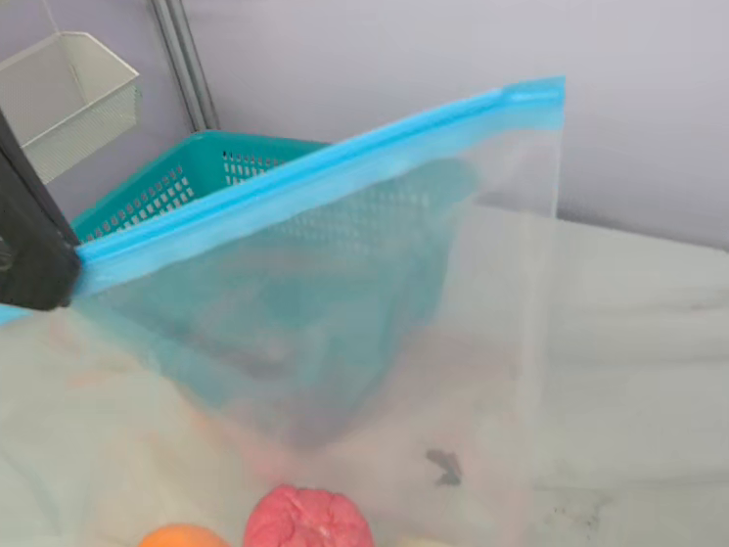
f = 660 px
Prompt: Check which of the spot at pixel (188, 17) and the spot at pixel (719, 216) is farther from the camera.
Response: spot at pixel (188, 17)

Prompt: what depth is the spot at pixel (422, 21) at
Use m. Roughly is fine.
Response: 0.64

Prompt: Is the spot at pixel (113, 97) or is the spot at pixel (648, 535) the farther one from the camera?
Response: spot at pixel (113, 97)

